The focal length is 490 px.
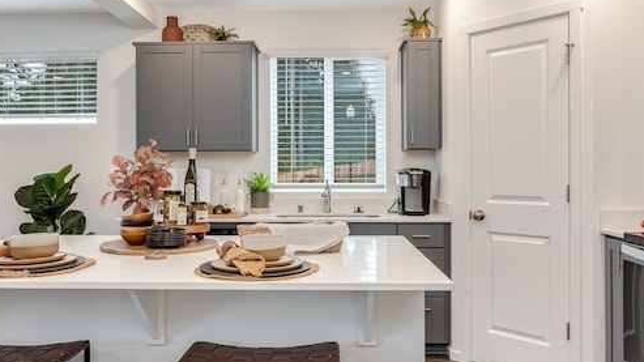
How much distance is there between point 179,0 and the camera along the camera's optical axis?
396 cm

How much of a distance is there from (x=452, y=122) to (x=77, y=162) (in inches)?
125

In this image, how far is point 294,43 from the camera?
4174mm

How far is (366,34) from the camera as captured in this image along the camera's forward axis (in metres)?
4.16

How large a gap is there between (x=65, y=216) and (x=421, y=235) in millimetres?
2815

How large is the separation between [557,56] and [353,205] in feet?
6.41

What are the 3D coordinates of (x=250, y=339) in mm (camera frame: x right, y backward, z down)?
(-265, -1797, 583)

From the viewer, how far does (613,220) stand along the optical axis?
2.73 meters

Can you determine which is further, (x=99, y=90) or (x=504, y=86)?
(x=99, y=90)

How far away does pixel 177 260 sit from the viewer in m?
1.78

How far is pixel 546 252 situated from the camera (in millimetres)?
2930

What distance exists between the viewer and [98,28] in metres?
4.20

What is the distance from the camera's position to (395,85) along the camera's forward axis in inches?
164

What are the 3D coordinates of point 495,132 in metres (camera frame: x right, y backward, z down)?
(1.12, -3.15, -0.31)

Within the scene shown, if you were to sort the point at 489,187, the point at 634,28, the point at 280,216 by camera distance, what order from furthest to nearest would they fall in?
1. the point at 280,216
2. the point at 489,187
3. the point at 634,28

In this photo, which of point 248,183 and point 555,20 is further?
point 248,183

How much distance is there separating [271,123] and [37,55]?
7.02ft

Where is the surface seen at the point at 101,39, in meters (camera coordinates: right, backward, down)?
(-1.92, -4.20, -1.23)

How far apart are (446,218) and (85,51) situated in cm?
333

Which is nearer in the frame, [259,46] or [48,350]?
[48,350]

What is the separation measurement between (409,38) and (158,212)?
2533mm

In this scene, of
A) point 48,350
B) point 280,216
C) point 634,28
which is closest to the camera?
point 48,350

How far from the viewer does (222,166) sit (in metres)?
4.18
